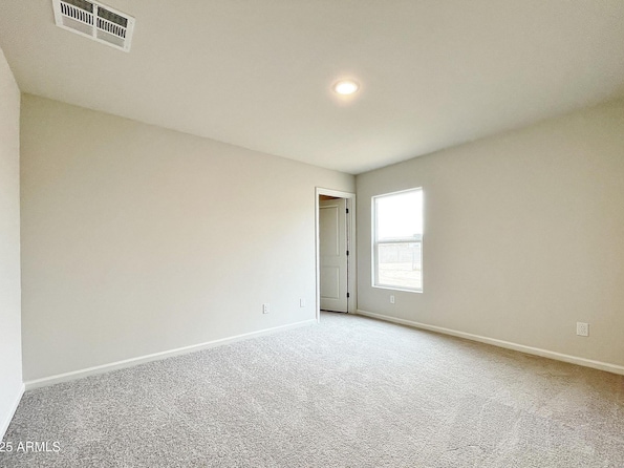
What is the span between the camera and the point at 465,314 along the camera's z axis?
3.69m

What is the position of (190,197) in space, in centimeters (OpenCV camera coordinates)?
(-138, -41, 339)

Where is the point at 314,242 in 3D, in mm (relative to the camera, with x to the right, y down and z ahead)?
(39, 138, 4606)

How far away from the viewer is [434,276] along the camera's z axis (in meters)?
4.02

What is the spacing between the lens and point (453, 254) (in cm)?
382

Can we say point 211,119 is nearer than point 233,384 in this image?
No

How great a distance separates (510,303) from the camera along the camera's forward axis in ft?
10.8

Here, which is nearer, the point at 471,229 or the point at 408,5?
the point at 408,5

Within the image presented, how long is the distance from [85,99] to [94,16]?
1.17 meters

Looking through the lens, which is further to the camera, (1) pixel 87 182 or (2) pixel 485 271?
(2) pixel 485 271

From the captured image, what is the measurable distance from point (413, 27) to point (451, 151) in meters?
2.42

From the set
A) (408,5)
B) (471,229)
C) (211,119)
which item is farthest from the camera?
(471,229)

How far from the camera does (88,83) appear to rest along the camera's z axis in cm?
238

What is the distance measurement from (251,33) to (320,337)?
10.9ft

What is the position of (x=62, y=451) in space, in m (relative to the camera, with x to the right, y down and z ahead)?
(-1.43, 1.25, 1.72)

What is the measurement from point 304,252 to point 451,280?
81.4 inches

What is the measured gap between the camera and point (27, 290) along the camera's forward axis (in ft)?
8.13

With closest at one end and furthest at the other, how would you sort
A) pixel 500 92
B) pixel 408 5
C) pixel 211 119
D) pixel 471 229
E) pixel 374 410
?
pixel 408 5
pixel 374 410
pixel 500 92
pixel 211 119
pixel 471 229

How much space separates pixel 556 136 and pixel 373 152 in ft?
6.43

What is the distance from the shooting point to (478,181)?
3566 mm

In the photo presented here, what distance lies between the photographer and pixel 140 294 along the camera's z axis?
9.94ft

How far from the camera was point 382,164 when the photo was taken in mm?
4583

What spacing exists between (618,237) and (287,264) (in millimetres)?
3533
